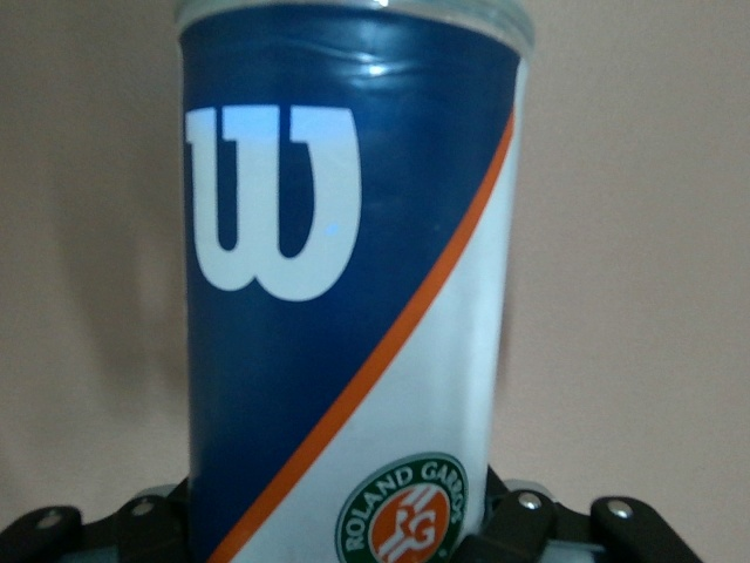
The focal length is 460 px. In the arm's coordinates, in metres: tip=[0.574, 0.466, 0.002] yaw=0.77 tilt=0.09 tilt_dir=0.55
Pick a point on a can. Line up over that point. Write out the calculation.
Can: pixel (353, 128)
Going straight down, the gripper lands at: (345, 420)
Error right in the picture ≈ 0.001 m
Error up in the picture ≈ 0.097 m
Picture right, in the arm's axes = (cos(yaw), sin(yaw)) = (cos(0.77), sin(0.77)) = (0.718, 0.696)
Picture up, in the arm's axes = (-sin(yaw), cos(yaw)) = (-0.696, 0.718)
Move = error right · picture right + error up · picture up = 0.001 · (0.718, 0.696) + 0.097 · (-0.696, 0.718) = (-0.067, 0.070) m
Target = tip + move = (0.574, 0.466) + (-0.067, 0.070) = (0.507, 0.536) m
Distance to move = √((-0.067)² + 0.070²) = 0.097 m
Lined up before moving (within 0.02 m)? 0.097 ≥ 0.02, so no
